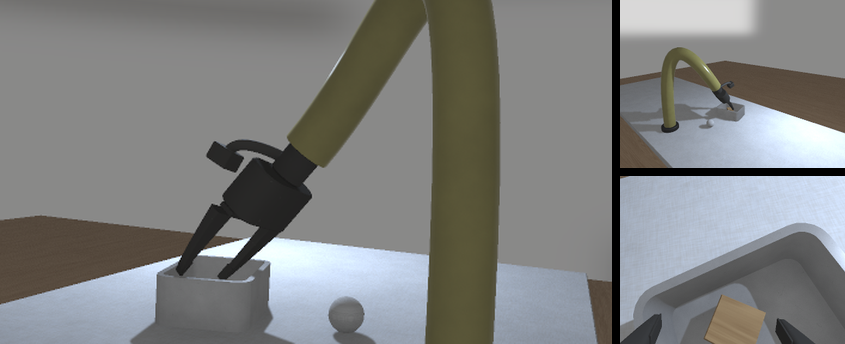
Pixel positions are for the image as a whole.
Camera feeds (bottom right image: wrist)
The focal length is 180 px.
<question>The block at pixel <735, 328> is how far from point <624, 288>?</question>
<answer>In the real scene, point <624, 288> and the block at pixel <735, 328> are separated by 13.8 cm, point to point.</answer>
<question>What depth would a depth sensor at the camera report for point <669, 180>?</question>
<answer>The camera sees point <669, 180> at a depth of 24.9 cm.</answer>
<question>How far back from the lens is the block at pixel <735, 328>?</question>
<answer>The block at pixel <735, 328> is at a depth of 14.0 cm.</answer>
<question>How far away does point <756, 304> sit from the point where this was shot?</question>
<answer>The depth of point <756, 304> is 17.9 cm.</answer>
